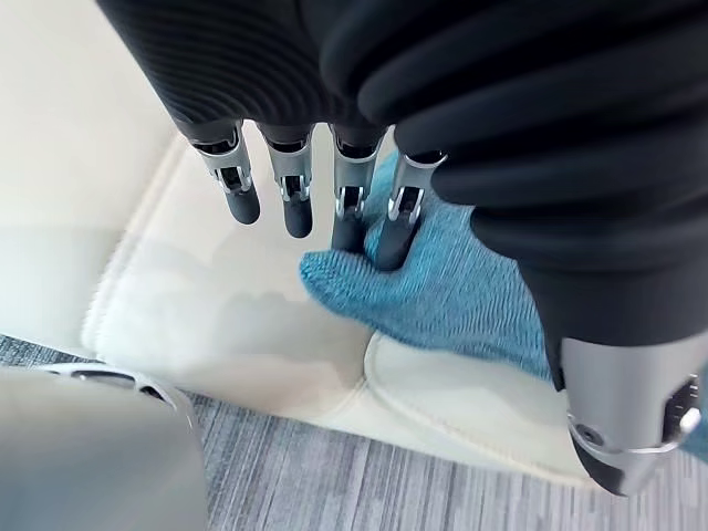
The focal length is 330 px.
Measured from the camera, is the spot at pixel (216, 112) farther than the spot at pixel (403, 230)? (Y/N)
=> N
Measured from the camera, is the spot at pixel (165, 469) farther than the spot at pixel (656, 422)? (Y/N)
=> Y
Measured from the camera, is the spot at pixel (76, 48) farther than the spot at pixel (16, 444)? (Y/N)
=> Y
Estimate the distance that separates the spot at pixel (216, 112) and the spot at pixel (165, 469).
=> around 137 mm
